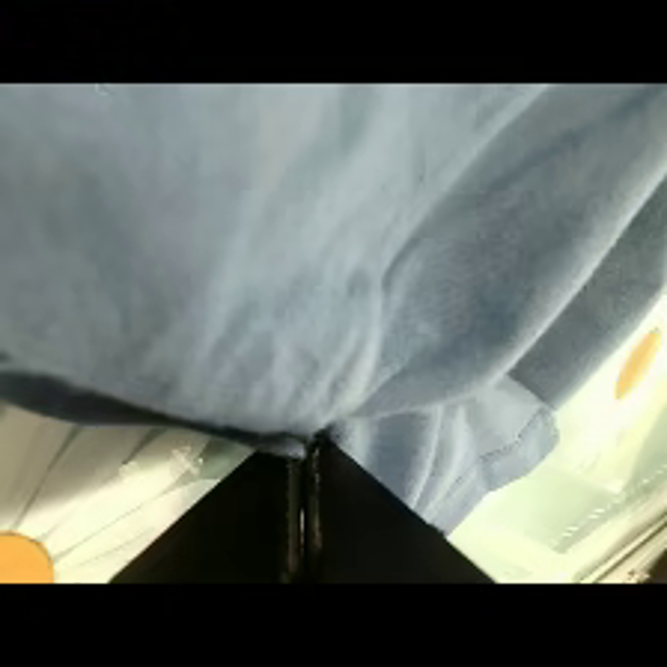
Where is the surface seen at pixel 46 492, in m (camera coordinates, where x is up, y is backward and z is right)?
(-0.029, -0.138, -0.051)

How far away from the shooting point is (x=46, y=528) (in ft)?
0.47

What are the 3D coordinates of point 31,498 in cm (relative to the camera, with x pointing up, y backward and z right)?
(-2.9, -13.6, -5.3)

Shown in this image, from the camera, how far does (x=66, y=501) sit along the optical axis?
143mm

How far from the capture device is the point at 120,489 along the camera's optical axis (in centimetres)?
15.0

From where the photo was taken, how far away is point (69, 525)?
0.15 metres

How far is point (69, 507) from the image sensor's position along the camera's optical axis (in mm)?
144

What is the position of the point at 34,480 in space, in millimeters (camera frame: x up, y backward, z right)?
(-26, -135, -52)

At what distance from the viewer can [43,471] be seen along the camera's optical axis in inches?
5.32

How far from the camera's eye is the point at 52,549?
146mm

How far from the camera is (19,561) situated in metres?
0.14

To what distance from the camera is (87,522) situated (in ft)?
0.49
